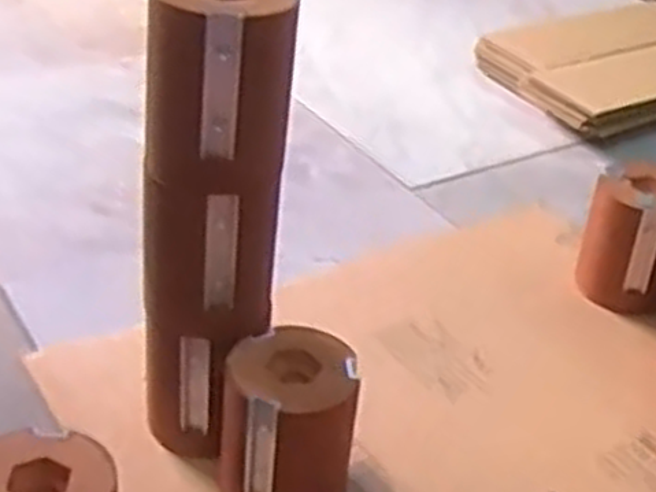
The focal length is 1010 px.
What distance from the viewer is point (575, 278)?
851 millimetres

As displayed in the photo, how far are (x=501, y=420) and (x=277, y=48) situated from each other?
1.057 feet

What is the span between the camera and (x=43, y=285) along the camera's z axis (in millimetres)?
819

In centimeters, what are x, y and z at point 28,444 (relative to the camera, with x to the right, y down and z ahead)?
(-16.0, 10.6, 53.3)

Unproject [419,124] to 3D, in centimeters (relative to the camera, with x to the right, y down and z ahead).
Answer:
(9.9, -13.1, 109.5)

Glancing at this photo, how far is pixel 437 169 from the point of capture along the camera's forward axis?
1.012 meters

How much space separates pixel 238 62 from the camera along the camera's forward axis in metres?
0.519

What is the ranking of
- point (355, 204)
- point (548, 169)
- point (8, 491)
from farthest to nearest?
point (548, 169) → point (355, 204) → point (8, 491)

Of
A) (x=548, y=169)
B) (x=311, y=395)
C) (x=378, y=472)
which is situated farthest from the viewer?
(x=548, y=169)

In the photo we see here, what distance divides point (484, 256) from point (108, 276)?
1.048 ft

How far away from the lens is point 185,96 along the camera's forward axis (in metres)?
0.519

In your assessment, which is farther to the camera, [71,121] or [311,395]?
[71,121]

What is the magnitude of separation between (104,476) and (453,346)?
326mm

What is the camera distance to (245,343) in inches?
23.57

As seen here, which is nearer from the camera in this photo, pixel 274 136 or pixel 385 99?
pixel 274 136

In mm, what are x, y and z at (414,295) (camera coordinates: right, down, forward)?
(69, 40, 808)

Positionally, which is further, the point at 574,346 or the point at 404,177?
the point at 404,177

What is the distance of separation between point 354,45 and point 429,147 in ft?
0.910

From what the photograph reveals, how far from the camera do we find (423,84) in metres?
1.184

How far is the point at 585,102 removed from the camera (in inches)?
44.78

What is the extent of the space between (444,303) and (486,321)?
3.6cm

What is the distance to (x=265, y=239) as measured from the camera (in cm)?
59.2

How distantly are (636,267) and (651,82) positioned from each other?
1.428 ft
